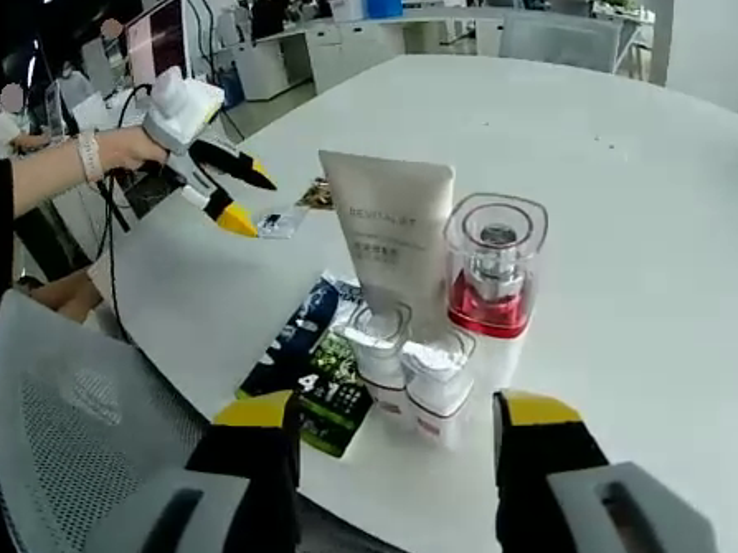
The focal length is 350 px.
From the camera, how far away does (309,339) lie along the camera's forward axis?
301 mm

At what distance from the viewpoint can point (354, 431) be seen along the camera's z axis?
9.29 inches

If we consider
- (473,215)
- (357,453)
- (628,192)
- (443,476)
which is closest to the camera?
(473,215)

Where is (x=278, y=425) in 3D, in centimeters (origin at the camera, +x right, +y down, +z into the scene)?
(-2.7, 4.4, 9.3)

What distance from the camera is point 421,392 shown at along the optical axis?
0.156 m

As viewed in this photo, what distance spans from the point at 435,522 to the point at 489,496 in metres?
0.039

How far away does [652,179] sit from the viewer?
1.195 feet

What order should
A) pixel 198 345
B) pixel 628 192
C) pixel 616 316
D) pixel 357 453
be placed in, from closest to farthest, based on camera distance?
pixel 357 453 < pixel 616 316 < pixel 198 345 < pixel 628 192

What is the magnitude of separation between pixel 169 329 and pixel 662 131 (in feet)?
2.855

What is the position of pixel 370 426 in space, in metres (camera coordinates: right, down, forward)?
(0.000, 0.111, 0.239)

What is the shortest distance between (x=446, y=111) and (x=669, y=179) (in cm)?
43.0

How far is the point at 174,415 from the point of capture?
0.897 ft

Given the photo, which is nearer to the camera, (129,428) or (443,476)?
(443,476)

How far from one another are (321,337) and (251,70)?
12.398 feet

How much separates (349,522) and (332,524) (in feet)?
0.048

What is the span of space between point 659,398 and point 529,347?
0.125 metres

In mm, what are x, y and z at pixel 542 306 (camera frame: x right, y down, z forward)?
(152, 29, 280)

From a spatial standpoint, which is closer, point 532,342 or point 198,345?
point 532,342

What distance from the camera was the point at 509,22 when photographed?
0.927 m

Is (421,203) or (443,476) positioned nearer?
(421,203)

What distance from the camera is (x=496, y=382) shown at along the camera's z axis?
17.8cm

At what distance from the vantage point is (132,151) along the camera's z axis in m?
0.294

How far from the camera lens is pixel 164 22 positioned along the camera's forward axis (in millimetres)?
483
